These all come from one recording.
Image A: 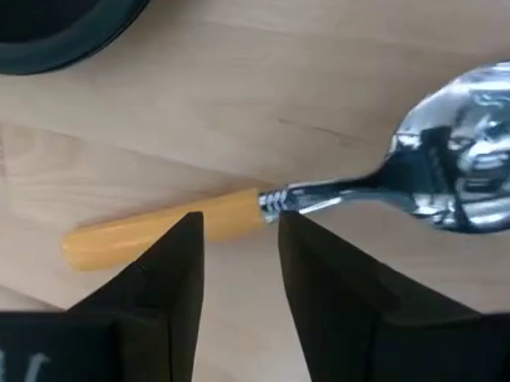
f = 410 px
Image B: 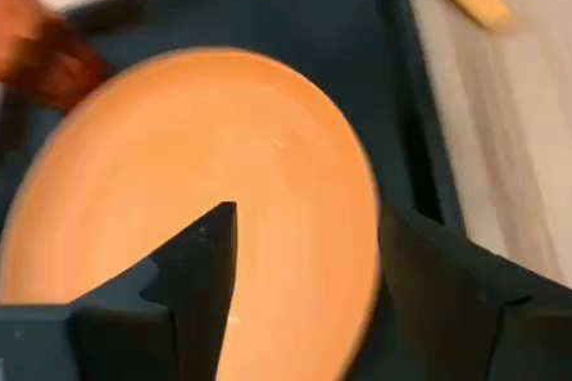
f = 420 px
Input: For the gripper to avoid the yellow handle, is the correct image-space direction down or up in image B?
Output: down
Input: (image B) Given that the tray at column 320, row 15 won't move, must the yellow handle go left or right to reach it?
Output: left
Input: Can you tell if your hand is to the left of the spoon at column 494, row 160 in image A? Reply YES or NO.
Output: YES
